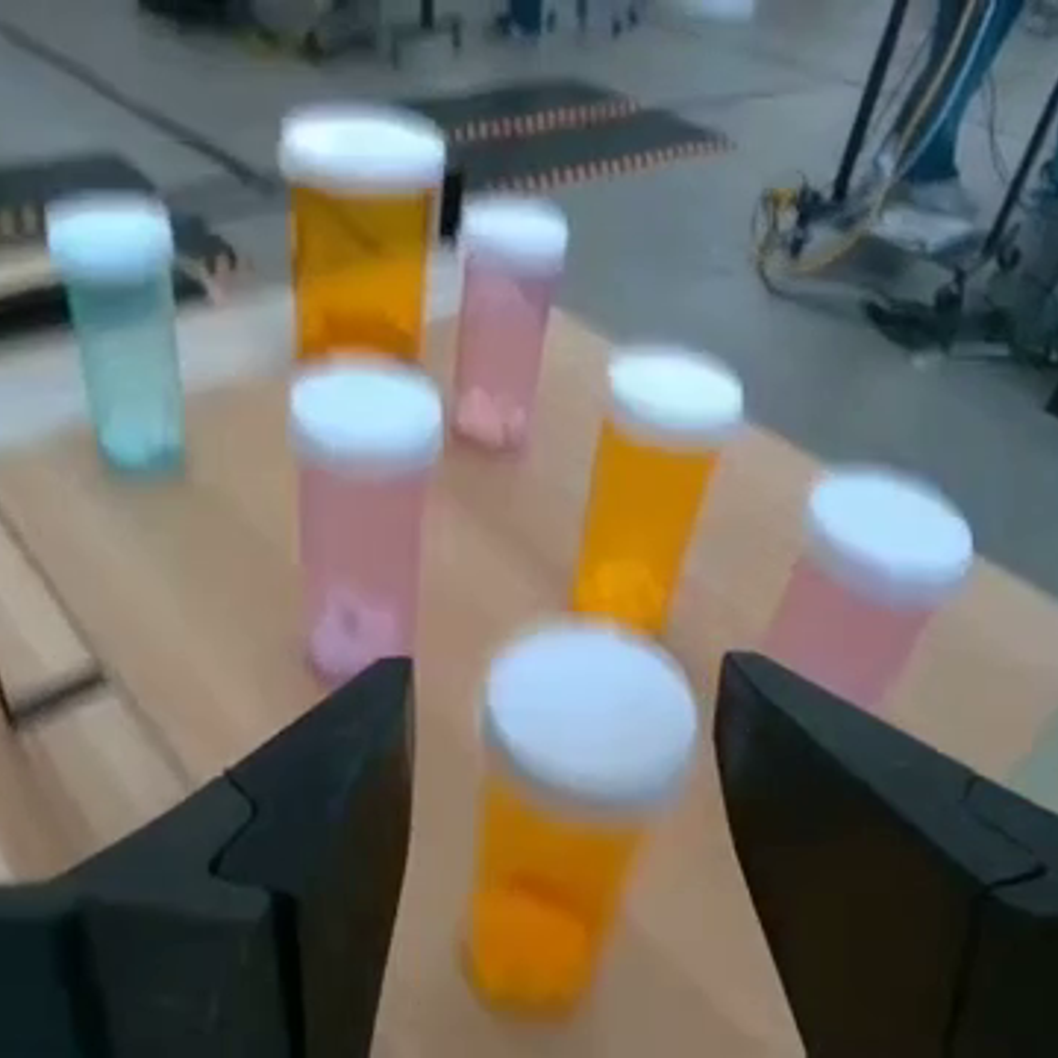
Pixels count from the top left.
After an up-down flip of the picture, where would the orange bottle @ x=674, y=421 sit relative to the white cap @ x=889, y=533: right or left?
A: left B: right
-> A
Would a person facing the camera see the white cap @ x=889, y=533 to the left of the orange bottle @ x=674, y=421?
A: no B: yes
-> B
